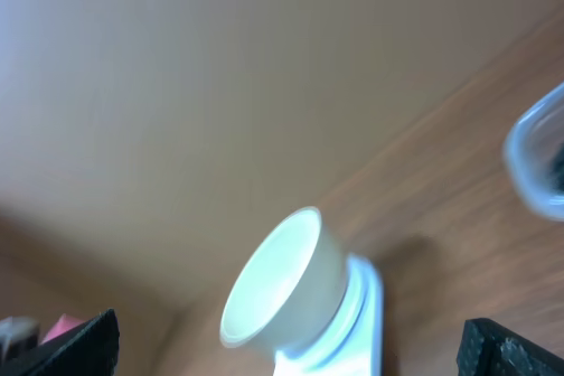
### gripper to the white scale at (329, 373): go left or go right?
Right!

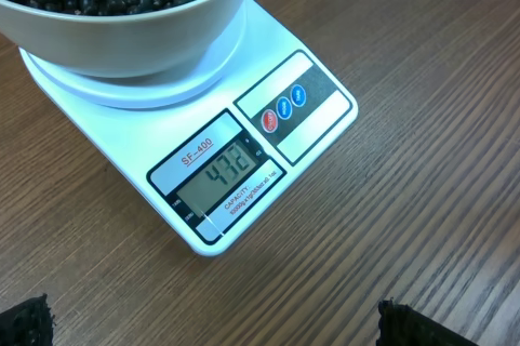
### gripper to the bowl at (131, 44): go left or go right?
Left!

